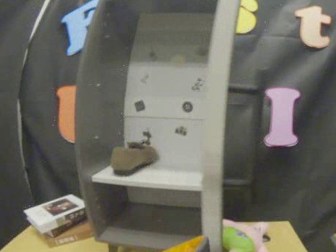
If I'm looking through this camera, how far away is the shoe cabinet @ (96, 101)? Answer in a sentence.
The image puts the shoe cabinet @ (96, 101) at a depth of 68.8cm.
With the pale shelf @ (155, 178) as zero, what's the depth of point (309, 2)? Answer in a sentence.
The extra depth of point (309, 2) over the pale shelf @ (155, 178) is 35.4cm.
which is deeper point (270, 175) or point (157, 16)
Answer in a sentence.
From the camera's viewpoint, the farther of point (270, 175) and point (157, 16) is point (270, 175).
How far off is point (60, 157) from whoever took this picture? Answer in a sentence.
The camera sees point (60, 157) at a depth of 114.5cm.
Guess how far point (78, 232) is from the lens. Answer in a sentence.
Point (78, 232) has a depth from the camera of 80.8cm.
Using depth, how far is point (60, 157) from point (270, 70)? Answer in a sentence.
The vector from point (60, 157) to point (270, 70) has a length of 112.1cm.
